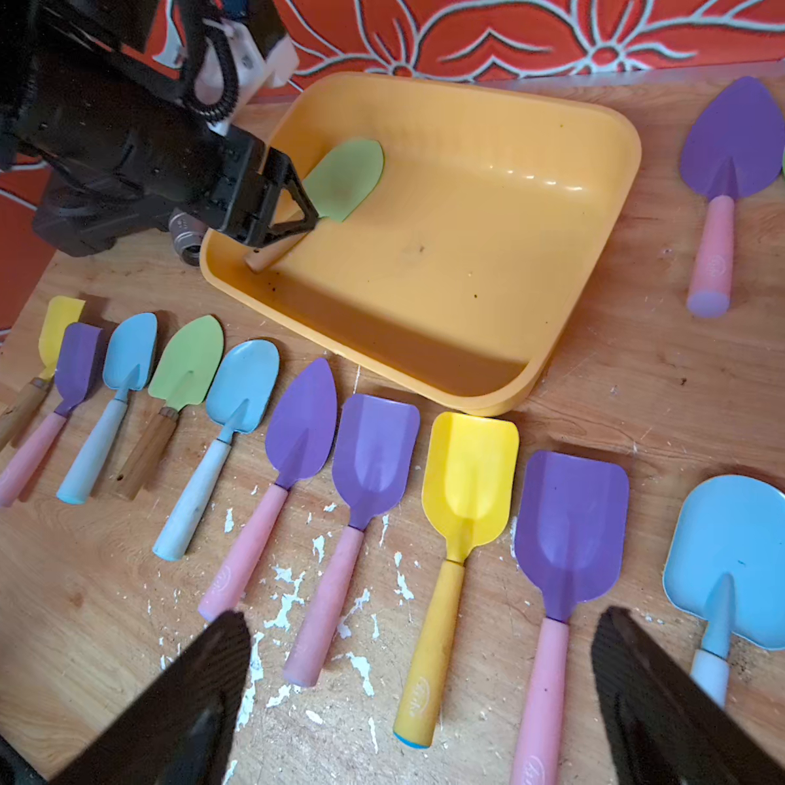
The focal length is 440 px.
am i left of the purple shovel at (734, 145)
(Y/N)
Y.

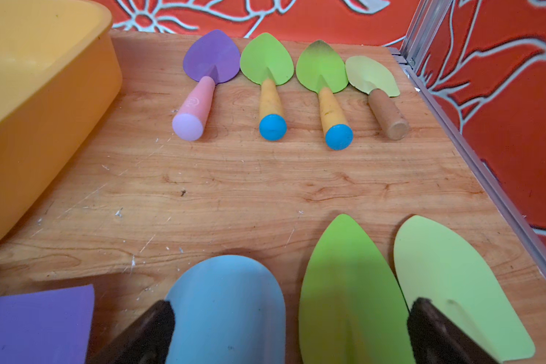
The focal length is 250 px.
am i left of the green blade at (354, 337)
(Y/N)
Y.

